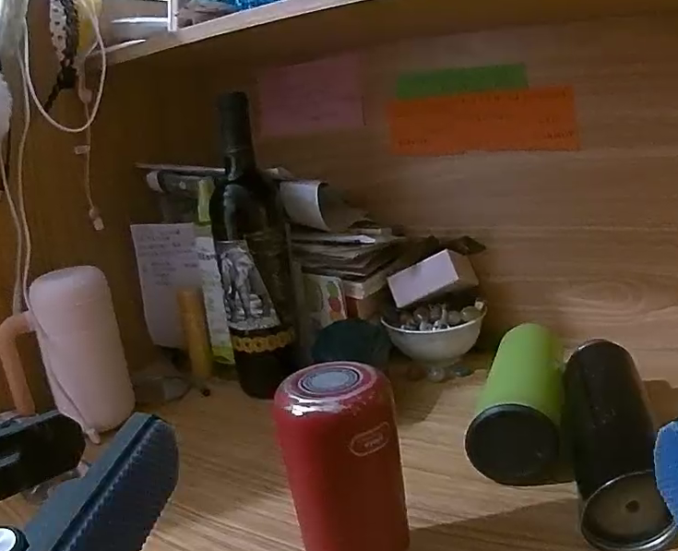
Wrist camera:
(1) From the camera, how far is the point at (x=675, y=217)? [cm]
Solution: 49.0
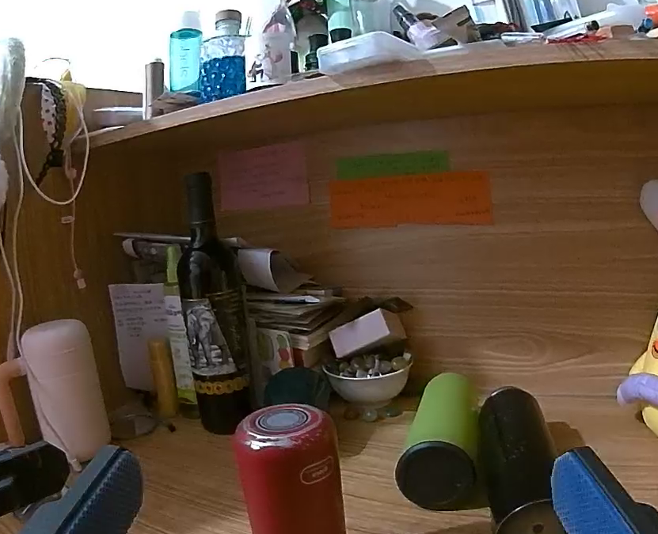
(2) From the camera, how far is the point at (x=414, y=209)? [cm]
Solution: 60.0
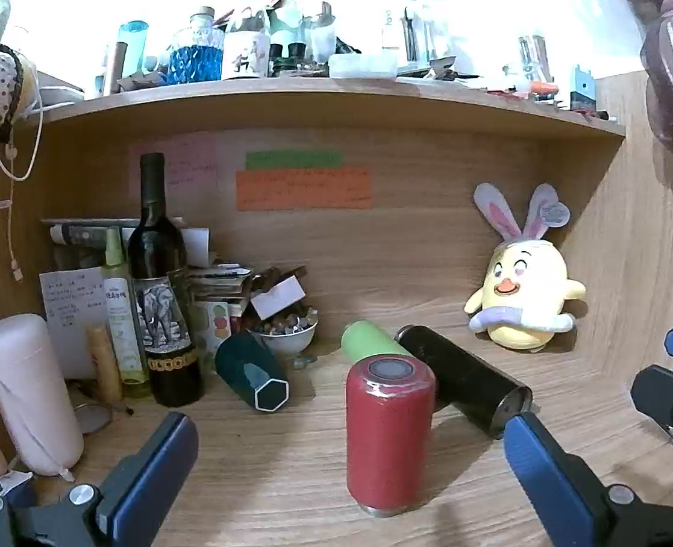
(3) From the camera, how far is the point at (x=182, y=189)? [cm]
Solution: 53.8
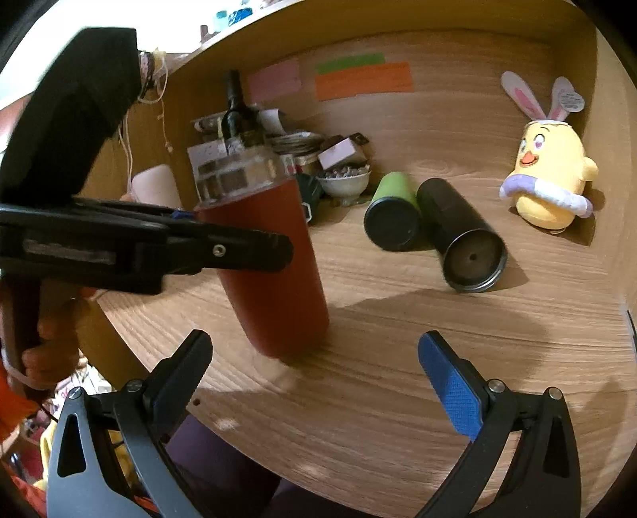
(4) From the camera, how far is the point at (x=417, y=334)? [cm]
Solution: 16.8
